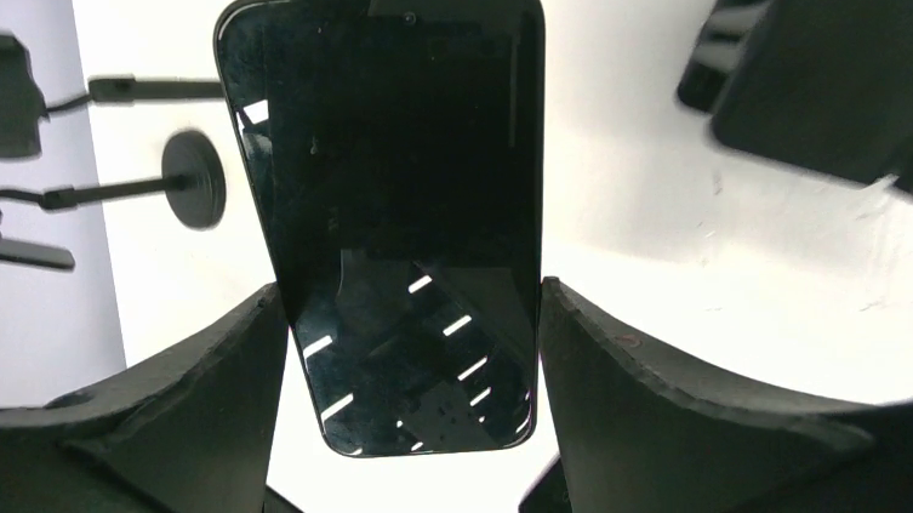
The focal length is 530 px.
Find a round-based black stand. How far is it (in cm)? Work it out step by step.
Location: (193, 161)
Opposite edges: (184, 132), (204, 228)
Span in the image = sqrt((204 - 184)**2 + (228 - 132)**2) = 98 px
Real span ~ 10.8 cm
Distance = focal length * real span / span in the image = 530 * 10.8 / 98 = 58.4 cm
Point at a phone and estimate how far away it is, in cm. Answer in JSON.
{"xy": [382, 73], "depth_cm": 10.9}
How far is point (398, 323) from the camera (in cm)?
13.6
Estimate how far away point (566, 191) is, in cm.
31.9
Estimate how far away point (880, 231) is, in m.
0.23
